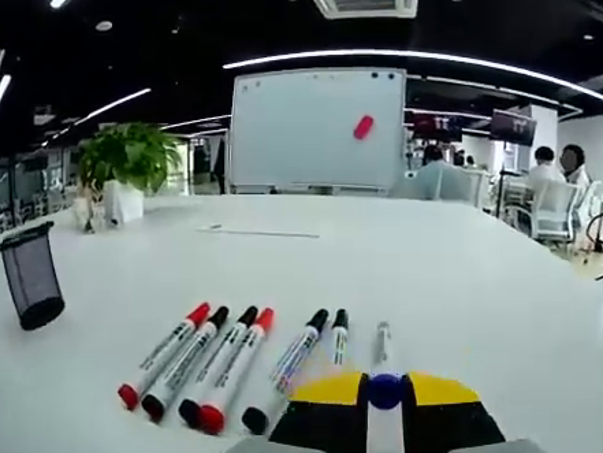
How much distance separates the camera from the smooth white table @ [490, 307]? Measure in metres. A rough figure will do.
0.24 metres.
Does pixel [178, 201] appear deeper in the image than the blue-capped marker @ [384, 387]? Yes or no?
Yes.
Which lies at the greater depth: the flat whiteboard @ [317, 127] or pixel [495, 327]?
The flat whiteboard @ [317, 127].
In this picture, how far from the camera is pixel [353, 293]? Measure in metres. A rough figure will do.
0.30 metres.
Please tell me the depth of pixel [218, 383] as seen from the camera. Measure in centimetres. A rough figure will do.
16 centimetres.
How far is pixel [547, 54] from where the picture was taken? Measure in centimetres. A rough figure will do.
227 centimetres.
